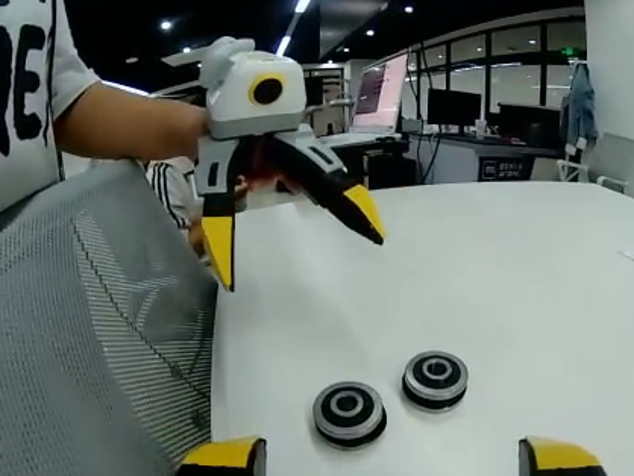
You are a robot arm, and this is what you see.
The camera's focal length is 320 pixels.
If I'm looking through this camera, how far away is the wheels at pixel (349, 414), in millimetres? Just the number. 161
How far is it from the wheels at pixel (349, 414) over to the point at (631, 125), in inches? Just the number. 97.8
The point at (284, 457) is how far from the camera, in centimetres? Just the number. 15.7
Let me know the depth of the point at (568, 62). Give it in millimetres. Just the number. 2184
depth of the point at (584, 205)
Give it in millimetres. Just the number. 577
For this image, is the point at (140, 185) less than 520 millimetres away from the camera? yes
